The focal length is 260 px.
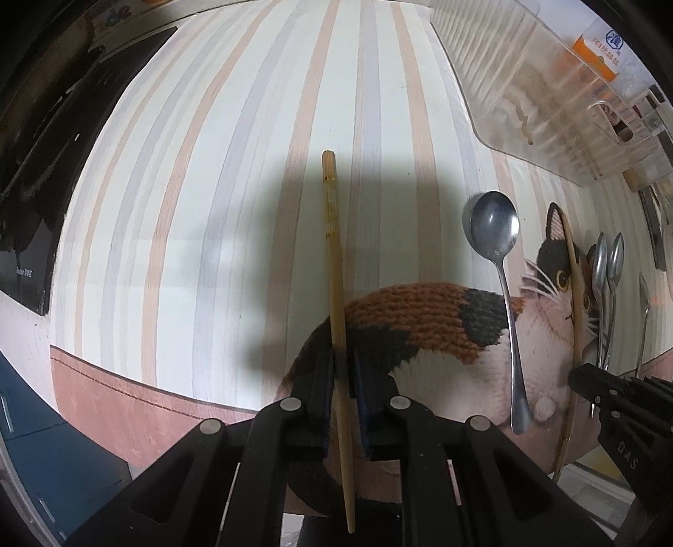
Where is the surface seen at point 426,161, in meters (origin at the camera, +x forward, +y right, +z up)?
(0.145, 0.056, 0.071)

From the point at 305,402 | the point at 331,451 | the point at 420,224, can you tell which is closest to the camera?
the point at 305,402

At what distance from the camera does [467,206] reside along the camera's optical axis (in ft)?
0.464

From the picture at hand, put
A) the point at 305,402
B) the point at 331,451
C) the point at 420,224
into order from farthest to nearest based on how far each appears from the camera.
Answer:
the point at 420,224
the point at 331,451
the point at 305,402

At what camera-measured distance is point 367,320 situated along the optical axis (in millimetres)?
128

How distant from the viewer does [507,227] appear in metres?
0.128

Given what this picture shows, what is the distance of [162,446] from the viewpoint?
10.8 centimetres

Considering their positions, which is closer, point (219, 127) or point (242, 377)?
point (242, 377)

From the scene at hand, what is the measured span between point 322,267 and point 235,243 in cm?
4.9

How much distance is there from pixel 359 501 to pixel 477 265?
0.157 meters

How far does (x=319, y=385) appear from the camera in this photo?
87mm

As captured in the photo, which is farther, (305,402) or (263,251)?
(263,251)

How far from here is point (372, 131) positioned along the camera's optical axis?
14.8 centimetres

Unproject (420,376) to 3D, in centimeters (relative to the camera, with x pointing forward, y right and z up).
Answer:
(12.3, 4.4, -5.3)

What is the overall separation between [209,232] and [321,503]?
0.171 meters

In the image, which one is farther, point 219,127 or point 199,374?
point 219,127

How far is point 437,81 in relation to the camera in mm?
162

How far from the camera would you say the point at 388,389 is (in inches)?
3.34

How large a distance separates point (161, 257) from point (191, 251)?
0.074 ft

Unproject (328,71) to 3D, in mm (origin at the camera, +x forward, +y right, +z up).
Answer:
(158, -6, 158)

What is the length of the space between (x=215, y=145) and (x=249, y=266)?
89mm

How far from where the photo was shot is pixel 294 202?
0.450 ft

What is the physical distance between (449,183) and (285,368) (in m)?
0.142
